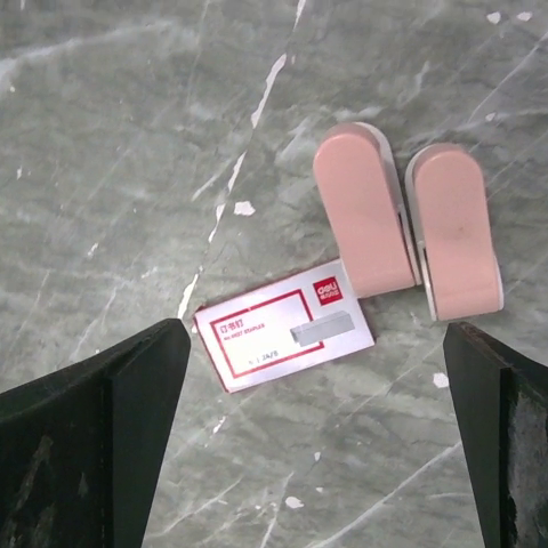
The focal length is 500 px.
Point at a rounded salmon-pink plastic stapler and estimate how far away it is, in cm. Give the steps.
Location: (443, 174)
Opposite edges: (415, 237), (489, 223)
Span in the image = sqrt((489 - 415)^2 + (237 - 223)^2) = 75 px
Actual span ≈ 2.5 cm
Distance = focal length * actual span / span in the image = 500 * 2.5 / 75 = 16.7 cm
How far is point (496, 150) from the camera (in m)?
0.192
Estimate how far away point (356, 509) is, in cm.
23.4
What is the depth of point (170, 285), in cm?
22.3
